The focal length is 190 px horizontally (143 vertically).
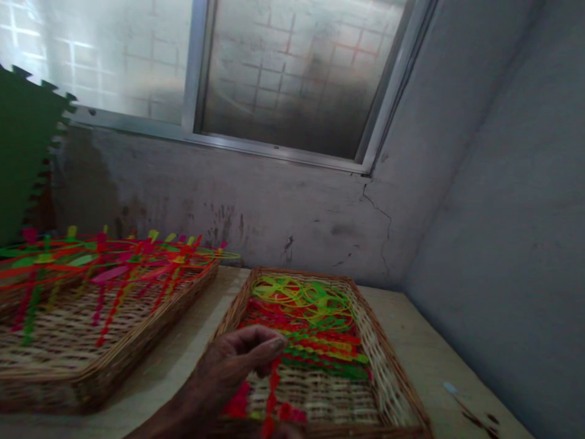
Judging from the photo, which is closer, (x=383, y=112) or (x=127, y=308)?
(x=127, y=308)

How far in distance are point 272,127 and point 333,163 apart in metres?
0.288

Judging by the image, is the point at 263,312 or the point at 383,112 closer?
the point at 263,312

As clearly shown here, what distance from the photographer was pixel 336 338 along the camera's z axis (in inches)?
16.26

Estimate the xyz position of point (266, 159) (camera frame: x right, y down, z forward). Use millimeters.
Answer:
(-81, -260, 635)

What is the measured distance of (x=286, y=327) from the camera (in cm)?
41.0

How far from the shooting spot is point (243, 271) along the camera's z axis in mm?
744

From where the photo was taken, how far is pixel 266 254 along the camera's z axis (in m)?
0.741

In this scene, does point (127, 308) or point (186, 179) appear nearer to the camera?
point (127, 308)

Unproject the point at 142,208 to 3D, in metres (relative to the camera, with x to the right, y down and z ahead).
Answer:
(-0.520, -0.051, 0.716)

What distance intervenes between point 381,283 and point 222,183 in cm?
80.7

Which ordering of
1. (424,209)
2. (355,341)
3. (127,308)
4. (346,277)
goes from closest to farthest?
(355,341), (127,308), (346,277), (424,209)

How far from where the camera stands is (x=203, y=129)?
2.433ft

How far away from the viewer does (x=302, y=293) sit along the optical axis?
0.510 meters

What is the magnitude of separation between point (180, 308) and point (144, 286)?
160 millimetres

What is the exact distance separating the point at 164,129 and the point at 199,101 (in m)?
0.172

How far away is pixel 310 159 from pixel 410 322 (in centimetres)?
75.1

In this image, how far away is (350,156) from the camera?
0.735 metres

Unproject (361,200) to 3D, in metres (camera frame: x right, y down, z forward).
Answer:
(0.249, -0.092, 0.666)

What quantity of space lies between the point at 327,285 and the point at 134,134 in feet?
2.907

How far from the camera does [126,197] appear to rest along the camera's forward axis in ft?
2.297

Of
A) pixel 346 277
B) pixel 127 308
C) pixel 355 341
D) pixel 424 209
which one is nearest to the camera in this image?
pixel 355 341

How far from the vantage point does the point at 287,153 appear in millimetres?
675
